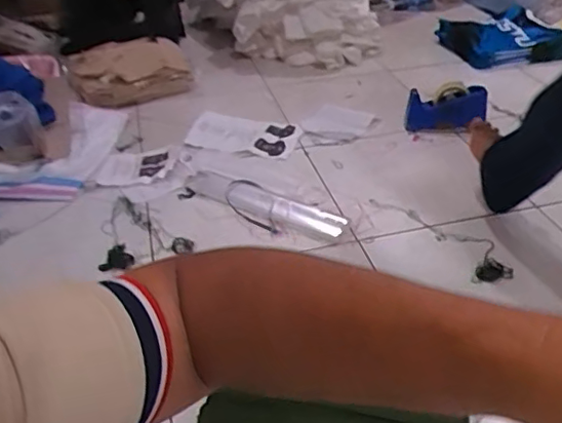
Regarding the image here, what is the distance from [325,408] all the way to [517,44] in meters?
1.501

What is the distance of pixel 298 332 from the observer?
0.279 metres

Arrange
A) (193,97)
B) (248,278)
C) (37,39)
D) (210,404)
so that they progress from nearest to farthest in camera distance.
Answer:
(248,278)
(210,404)
(193,97)
(37,39)

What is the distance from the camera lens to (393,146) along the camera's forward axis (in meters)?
1.460

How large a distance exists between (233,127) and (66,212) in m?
0.516

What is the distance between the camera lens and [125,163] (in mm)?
1432

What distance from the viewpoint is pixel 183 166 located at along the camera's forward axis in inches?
54.10

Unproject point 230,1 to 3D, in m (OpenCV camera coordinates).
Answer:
(-0.168, -0.692, 1.928)

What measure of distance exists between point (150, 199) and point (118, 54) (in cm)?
61.9

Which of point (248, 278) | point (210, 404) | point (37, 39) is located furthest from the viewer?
point (37, 39)

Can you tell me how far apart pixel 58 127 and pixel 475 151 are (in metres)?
1.028

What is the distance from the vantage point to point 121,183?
135.7 cm

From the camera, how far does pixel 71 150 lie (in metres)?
1.481

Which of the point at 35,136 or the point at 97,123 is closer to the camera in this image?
the point at 35,136

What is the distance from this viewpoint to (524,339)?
177 mm

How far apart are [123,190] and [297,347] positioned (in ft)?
3.767

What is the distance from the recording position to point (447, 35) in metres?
1.939

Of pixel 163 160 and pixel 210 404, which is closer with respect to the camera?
pixel 210 404

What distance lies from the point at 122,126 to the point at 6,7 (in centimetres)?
91.4

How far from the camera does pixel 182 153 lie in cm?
143.5

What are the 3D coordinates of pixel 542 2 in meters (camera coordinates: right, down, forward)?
(1.035, -0.827, 2.315)

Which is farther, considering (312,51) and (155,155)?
(312,51)

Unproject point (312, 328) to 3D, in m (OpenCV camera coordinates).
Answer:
(0.014, 0.053, 0.266)
